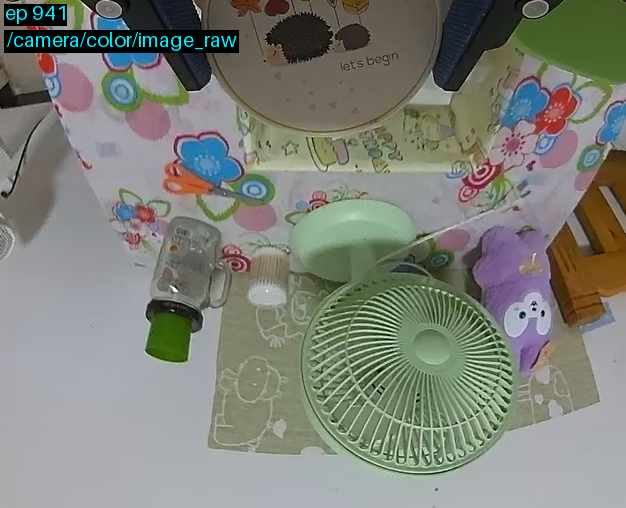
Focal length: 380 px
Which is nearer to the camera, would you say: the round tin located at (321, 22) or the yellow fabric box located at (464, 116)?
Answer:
the round tin
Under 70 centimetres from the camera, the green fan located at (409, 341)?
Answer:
yes
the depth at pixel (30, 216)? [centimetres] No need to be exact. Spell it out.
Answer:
sixty-eight centimetres
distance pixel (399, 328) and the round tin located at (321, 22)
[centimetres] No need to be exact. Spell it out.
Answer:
twenty-eight centimetres
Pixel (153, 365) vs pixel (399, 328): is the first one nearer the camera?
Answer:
no
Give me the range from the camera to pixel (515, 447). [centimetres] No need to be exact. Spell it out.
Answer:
forty-four centimetres
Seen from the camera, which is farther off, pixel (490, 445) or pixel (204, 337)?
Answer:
pixel (204, 337)
